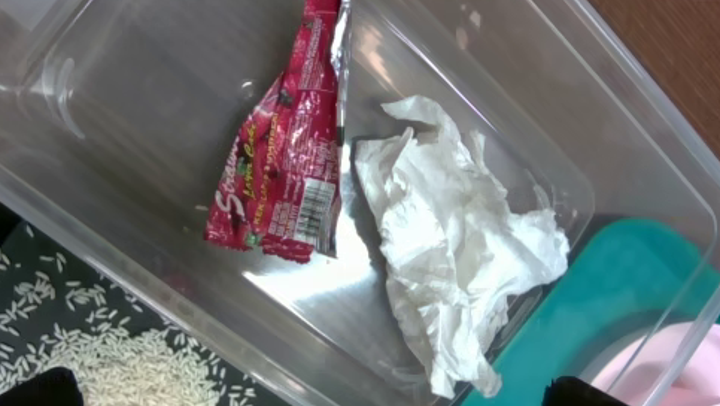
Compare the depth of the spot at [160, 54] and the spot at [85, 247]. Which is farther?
The spot at [160, 54] is deeper.
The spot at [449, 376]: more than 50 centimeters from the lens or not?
no
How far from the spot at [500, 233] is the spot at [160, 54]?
I'd say 19.9 centimeters.
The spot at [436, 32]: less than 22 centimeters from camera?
no
